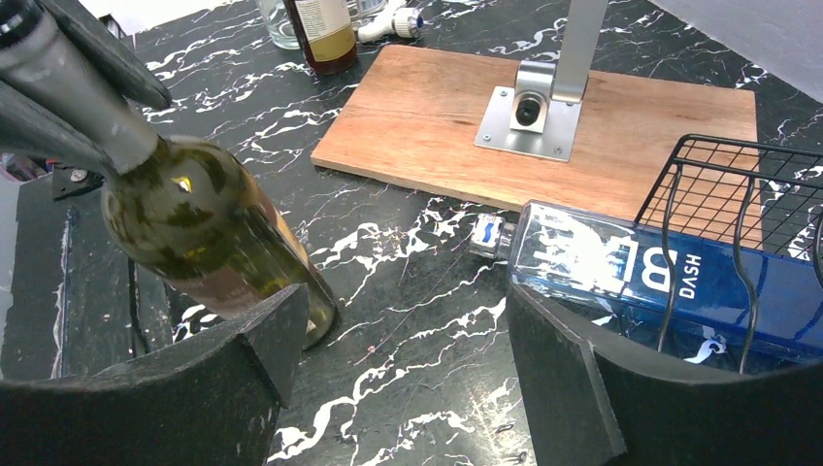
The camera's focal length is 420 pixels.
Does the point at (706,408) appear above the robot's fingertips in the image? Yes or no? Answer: No.
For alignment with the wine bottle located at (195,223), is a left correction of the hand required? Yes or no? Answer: Yes
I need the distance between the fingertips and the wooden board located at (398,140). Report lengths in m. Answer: It's 0.347 meters.
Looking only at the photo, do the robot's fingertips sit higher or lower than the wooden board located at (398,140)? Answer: The robot's fingertips are lower in the photo.
